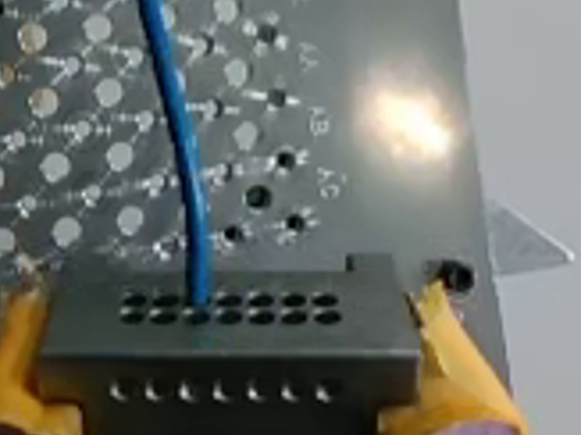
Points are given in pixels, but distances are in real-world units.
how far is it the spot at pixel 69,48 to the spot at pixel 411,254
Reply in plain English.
Looks like 4.9 inches.
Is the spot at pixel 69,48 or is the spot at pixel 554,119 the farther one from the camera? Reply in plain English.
The spot at pixel 554,119 is the farther one.
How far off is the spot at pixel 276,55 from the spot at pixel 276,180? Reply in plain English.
Close to 1.5 inches.
